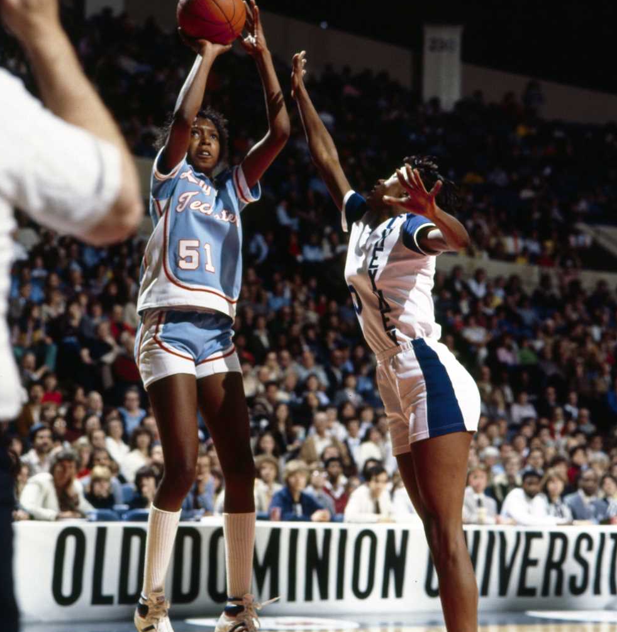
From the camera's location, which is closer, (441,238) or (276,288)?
(441,238)

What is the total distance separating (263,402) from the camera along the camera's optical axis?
10.1m

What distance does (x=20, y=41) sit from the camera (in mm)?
2429

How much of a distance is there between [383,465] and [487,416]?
2.57 meters

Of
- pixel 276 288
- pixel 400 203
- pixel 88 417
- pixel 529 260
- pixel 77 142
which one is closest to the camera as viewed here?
pixel 77 142

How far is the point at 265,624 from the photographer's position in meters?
8.44

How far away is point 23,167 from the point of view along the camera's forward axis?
208cm

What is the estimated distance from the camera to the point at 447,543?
4.12m

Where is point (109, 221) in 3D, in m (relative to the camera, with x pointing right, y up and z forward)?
(-0.35, 0.17, 2.15)

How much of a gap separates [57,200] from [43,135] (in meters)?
0.11

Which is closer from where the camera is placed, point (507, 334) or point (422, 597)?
point (422, 597)

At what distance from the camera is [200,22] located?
433cm

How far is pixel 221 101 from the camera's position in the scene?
11918mm

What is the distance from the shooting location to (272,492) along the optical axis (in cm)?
925

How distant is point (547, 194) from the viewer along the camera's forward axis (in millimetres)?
17049

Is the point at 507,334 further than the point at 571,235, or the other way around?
the point at 571,235

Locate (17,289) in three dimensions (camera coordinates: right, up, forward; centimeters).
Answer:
(-188, 17, 784)

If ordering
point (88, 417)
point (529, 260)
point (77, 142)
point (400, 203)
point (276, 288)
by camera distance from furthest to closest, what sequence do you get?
1. point (529, 260)
2. point (276, 288)
3. point (88, 417)
4. point (400, 203)
5. point (77, 142)

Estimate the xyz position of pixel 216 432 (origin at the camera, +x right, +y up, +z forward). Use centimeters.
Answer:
(-34, -43, 451)

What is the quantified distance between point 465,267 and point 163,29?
4.76m

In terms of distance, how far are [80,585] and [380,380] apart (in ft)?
14.1

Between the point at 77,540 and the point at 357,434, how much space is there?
3166 millimetres

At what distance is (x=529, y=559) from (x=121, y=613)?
11.0 feet
